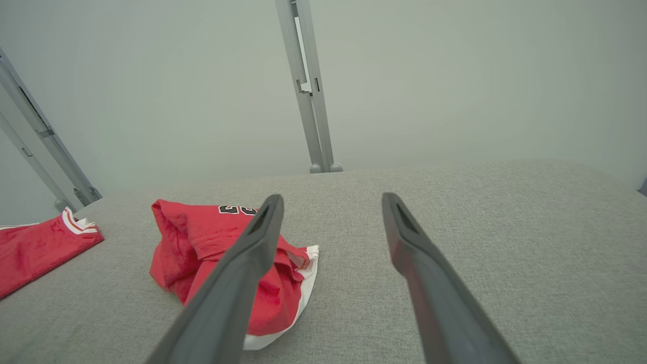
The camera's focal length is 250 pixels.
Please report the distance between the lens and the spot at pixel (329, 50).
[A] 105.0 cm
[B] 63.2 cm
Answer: [B] 63.2 cm
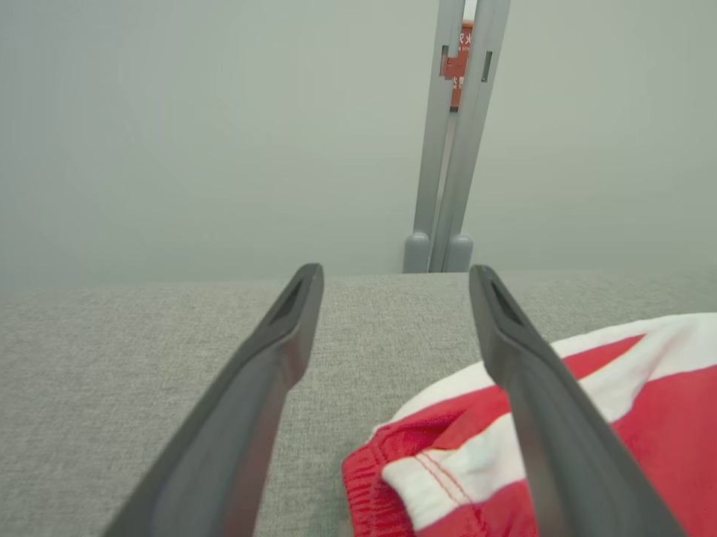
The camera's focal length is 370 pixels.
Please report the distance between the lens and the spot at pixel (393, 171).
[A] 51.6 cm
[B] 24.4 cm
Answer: [A] 51.6 cm
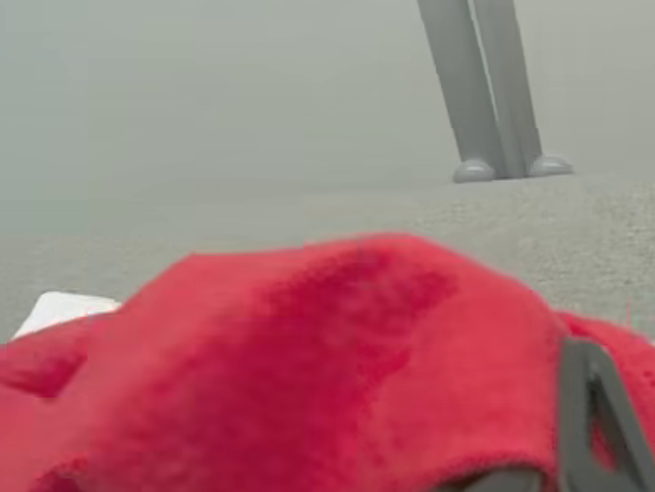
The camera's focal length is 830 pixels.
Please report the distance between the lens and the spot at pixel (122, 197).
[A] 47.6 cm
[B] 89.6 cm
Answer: [B] 89.6 cm
